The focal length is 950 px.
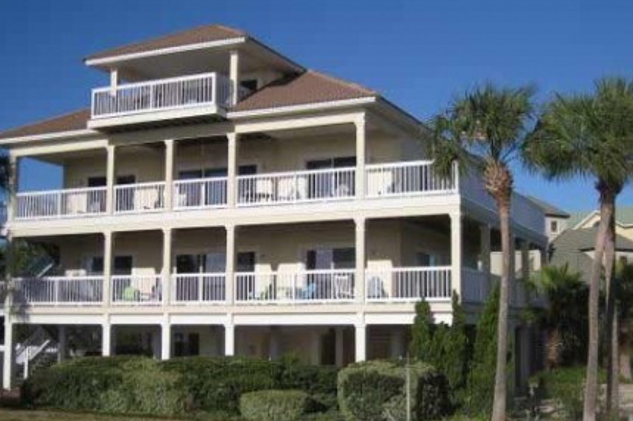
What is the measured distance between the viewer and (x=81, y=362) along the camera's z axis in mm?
28005

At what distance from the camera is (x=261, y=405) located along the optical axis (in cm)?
2429

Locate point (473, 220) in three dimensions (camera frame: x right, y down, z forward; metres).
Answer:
(4.82, 0.29, 29.08)

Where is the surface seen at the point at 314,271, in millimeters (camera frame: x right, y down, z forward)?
(-64, 1828, 28491)

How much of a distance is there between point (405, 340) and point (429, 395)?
25.0 feet

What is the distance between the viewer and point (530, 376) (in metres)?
34.2

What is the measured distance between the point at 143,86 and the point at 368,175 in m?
8.73

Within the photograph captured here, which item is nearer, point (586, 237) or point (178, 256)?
point (178, 256)

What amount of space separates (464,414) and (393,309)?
13.7ft

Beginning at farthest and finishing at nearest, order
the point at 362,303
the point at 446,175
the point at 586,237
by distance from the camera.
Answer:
the point at 586,237
the point at 362,303
the point at 446,175

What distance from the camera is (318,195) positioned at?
29525 millimetres

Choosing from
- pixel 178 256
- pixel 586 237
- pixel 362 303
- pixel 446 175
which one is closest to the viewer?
pixel 446 175

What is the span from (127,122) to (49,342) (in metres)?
12.2

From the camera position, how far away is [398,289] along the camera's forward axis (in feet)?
90.9

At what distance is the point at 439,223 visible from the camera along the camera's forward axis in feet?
106

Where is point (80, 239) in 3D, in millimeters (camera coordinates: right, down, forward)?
(-9000, 1094, 36695)

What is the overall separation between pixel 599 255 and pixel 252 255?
46.5ft

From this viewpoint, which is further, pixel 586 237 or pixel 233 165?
pixel 586 237

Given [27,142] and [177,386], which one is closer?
[177,386]

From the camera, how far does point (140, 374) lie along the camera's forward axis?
26.3 m

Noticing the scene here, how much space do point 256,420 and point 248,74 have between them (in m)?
14.4

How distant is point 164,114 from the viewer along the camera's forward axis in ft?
102

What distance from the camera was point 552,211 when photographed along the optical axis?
2816 inches
